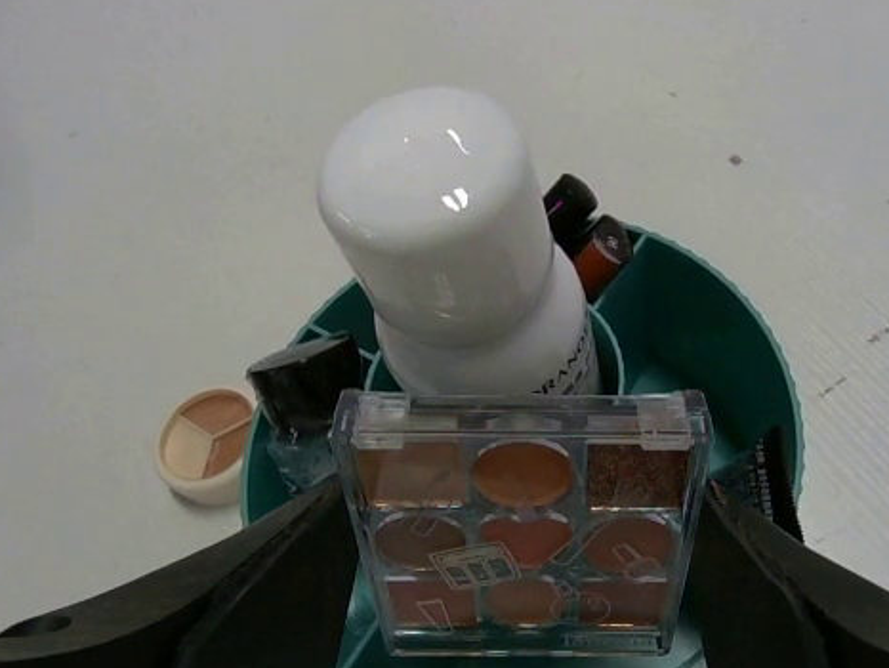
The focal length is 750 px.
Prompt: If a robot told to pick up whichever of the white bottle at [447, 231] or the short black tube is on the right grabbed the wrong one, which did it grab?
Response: The short black tube.

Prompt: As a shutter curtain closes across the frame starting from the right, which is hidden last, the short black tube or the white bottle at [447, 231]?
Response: The short black tube.

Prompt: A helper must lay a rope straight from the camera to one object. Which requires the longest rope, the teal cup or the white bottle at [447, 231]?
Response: The teal cup.

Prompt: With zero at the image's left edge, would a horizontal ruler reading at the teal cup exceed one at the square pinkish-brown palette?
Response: Yes.

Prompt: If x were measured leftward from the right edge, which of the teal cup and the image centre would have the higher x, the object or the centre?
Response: The centre.

